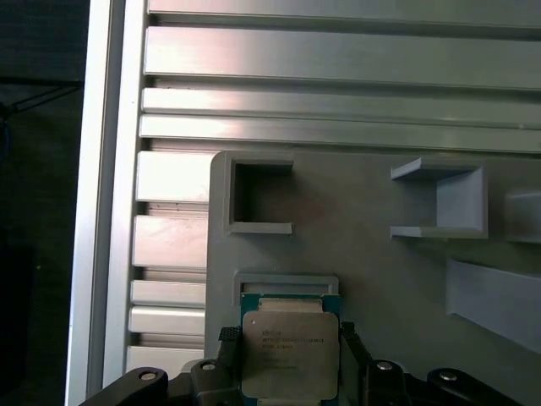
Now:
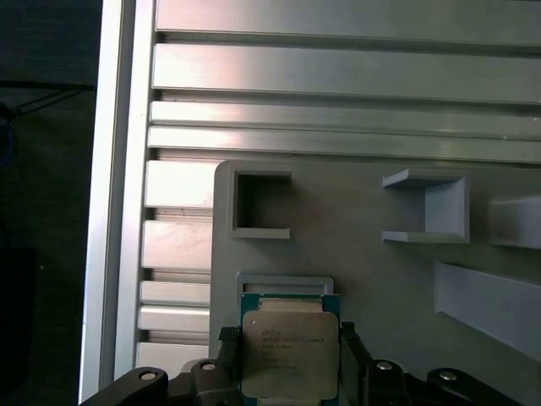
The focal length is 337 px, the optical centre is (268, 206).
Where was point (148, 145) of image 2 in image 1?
[139, 135]
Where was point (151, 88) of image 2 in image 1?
[143, 74]
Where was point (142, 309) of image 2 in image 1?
[133, 311]
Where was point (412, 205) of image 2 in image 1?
[422, 198]
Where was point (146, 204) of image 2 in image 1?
[138, 198]
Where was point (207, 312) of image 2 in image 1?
[202, 313]
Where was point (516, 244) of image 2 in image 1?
[536, 240]
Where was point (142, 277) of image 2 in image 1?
[133, 276]
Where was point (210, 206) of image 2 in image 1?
[206, 200]
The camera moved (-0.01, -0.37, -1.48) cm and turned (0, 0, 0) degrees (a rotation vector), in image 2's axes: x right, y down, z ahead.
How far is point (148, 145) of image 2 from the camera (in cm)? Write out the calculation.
Same point in image 1: (139, 135)
Lens distortion: small
Without the rotation = (139, 135) rotated by (0, 0, 0) degrees = (139, 135)
Parallax in y = 135 - 145 = -10 px
Pixels from centre = 135 - 206 = -71 px
Depth = (focal length * move down - pixels from centre * move ahead) / parallax = (337 * (-0.37) - (-71) * (-1.48)) / (-10) = (-124.69 - 105.08) / (-10) = -229.77 / (-10) = 23.0 cm
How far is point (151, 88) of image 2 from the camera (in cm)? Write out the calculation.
Same point in image 1: (143, 74)
Lens distortion: small
Without the rotation = (143, 74) rotated by (0, 0, 0) degrees = (143, 74)
Parallax in y = 74 - 88 = -14 px
Pixels from centre = 74 - 206 = -132 px
Depth = (focal length * move down - pixels from centre * move ahead) / parallax = (337 * (-0.37) - (-132) * (-1.48)) / (-14) = (-124.69 - 195.36) / (-14) = -320.05 / (-14) = 22.9 cm
